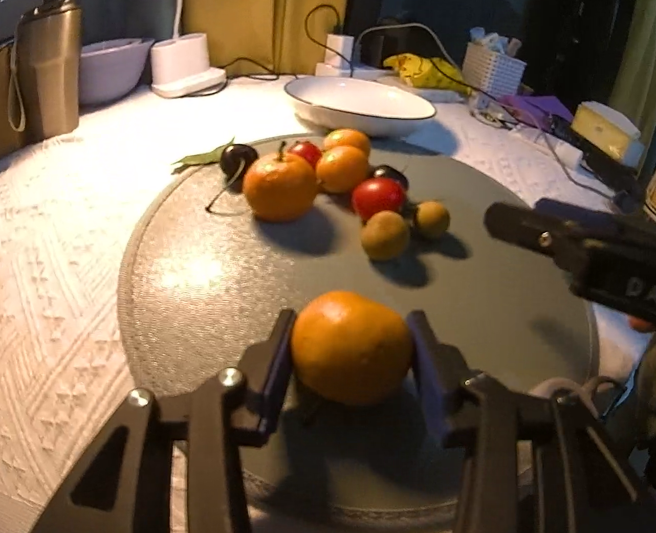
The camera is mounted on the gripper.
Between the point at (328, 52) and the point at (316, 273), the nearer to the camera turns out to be the point at (316, 273).
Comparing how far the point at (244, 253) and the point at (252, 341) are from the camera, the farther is the point at (244, 253).
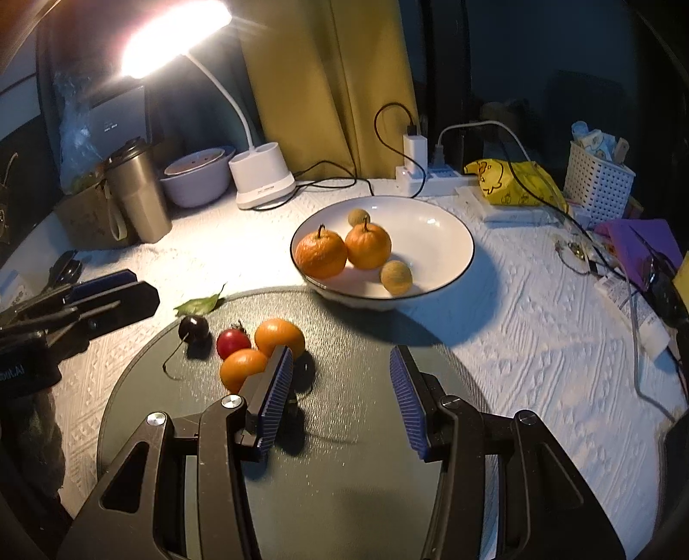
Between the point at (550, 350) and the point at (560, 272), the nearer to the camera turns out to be the point at (550, 350).
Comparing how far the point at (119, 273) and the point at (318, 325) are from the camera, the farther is the point at (318, 325).
